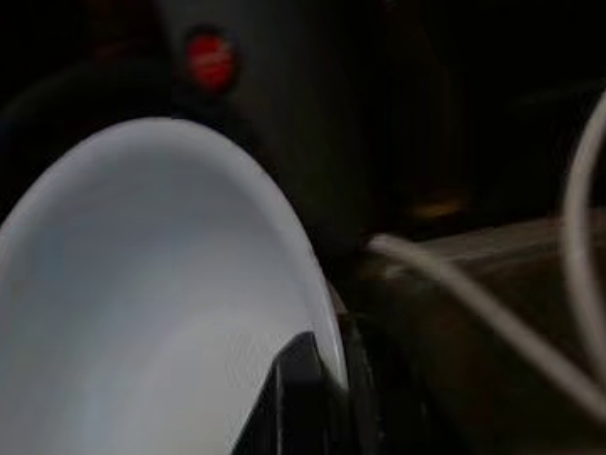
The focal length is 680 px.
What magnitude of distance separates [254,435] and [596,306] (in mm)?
304

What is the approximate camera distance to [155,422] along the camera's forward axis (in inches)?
6.53

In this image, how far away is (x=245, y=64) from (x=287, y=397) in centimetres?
38.5

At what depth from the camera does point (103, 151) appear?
14.9cm

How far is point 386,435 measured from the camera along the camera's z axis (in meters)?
0.075

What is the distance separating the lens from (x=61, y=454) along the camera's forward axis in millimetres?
174

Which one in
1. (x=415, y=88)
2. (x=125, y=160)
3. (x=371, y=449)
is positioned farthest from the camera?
(x=415, y=88)

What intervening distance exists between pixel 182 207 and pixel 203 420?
5.0 centimetres

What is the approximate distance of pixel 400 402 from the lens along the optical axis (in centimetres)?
8.0

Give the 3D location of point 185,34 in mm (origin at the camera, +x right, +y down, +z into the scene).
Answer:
(-79, -129, 452)

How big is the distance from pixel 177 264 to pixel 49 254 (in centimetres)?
3.6

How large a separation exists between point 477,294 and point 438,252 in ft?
0.143

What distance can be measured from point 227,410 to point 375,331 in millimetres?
69

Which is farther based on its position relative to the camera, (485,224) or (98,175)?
(485,224)

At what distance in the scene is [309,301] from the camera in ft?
0.316

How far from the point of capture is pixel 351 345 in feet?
0.295

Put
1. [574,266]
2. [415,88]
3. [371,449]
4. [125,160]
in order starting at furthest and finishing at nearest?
1. [415,88]
2. [574,266]
3. [125,160]
4. [371,449]

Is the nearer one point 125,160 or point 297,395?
point 297,395

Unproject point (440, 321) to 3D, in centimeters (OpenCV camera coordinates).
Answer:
(9.3, 6.3, 46.3)

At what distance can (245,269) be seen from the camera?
14.3 cm

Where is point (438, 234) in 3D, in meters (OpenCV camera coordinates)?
(0.100, 0.004, 0.506)

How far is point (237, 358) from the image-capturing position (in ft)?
0.490

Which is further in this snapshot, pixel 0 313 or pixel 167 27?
pixel 167 27
